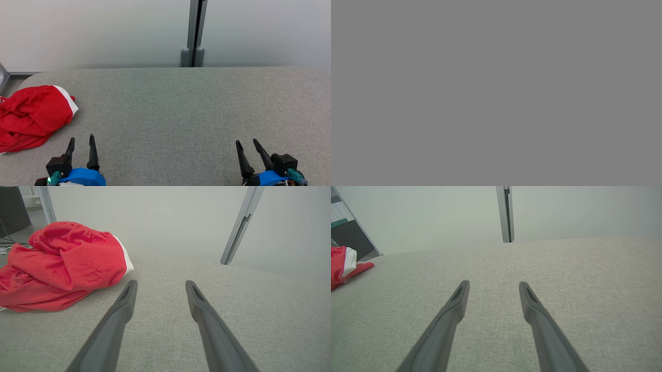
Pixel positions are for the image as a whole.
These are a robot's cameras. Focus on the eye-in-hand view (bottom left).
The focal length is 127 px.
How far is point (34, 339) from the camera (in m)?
0.163
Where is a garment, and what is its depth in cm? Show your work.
Position in the image: (62, 263)
Opposite edges: (39, 230), (74, 303)
Size in the image = sqrt((74 - 39)^2 + (303 - 230)^2) = 81 px
Actual size ≈ 13.0 cm
Distance from the camera = focal length * actual size / size in the image = 127 * 13.0 / 81 = 20.4 cm
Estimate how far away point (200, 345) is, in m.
0.174
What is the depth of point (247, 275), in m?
0.354
